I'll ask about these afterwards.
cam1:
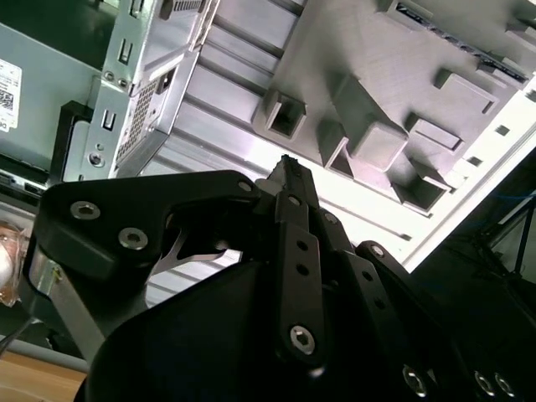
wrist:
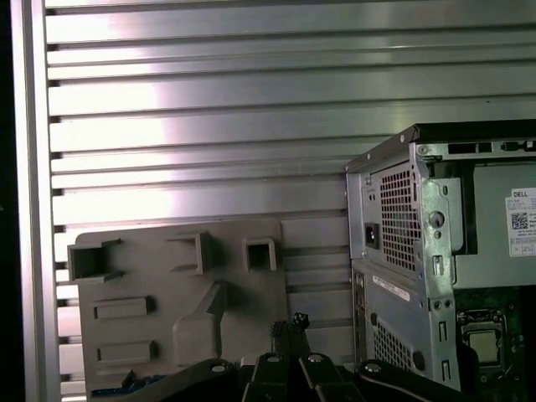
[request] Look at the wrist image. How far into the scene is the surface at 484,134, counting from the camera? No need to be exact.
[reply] 20 cm
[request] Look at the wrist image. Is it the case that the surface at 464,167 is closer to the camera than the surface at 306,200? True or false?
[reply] true
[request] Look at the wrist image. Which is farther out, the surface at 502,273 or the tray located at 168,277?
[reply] the tray located at 168,277
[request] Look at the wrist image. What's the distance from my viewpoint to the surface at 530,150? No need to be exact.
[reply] 20 cm
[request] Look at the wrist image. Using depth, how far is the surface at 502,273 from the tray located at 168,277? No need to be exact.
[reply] 29 cm
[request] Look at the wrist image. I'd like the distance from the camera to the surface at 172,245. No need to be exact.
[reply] 35 cm
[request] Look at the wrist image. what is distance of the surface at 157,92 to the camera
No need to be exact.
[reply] 36 cm
